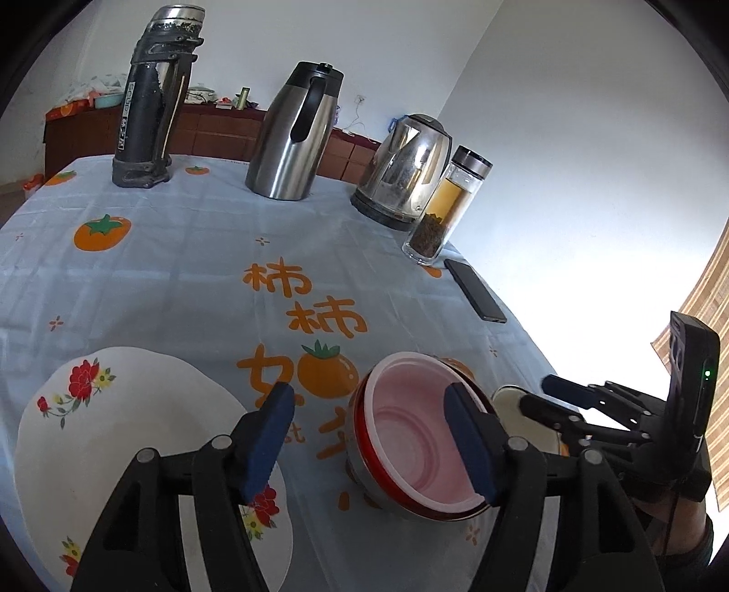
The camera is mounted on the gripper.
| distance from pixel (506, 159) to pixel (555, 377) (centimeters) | 199 |
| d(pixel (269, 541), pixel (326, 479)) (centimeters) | 8 |
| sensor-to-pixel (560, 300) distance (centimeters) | 132 |
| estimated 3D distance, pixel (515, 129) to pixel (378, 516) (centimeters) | 224 |
